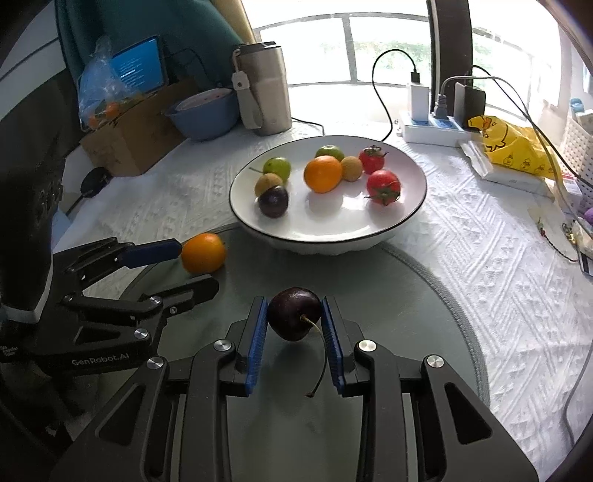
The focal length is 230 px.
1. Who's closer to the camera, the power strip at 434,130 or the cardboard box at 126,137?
the power strip
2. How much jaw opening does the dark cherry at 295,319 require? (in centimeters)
2.9 cm
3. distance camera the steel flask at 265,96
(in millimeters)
302 mm
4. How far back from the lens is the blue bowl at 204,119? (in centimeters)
34.5 cm
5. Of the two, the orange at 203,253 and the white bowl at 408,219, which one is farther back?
the orange
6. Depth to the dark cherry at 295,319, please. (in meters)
0.110 m
